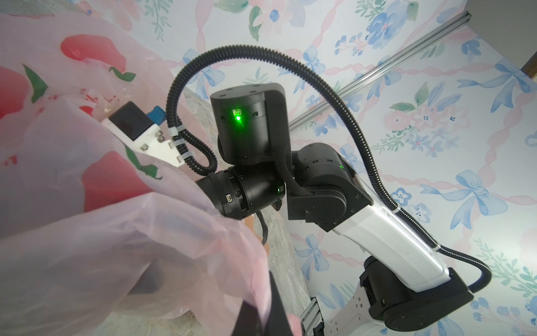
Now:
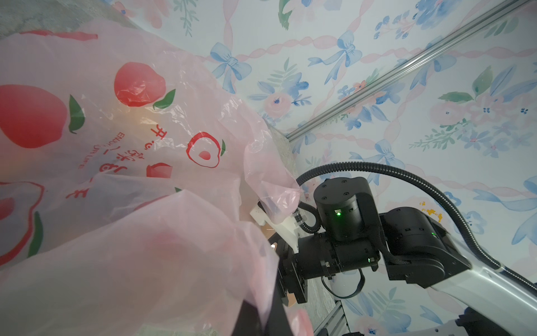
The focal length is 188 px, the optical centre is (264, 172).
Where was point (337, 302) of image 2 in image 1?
[313, 299]
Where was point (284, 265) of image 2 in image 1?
hidden
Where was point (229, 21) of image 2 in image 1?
[201, 29]
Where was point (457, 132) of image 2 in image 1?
[405, 137]
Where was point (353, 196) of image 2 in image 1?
moved
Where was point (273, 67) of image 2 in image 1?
[246, 75]
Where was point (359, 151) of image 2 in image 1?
hidden
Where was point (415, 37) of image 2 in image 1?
[368, 55]
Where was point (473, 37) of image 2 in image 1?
[412, 58]
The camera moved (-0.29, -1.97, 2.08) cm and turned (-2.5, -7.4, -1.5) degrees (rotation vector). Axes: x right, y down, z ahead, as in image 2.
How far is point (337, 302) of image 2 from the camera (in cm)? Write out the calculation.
In image 1: (313, 299)
Lens distortion: small, but non-square pixels can throw off triangulation
Estimated depth ≈ 72.8 cm
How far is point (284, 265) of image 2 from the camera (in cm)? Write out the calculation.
In image 1: hidden, so can't triangulate
Estimated depth ≈ 25.6 cm
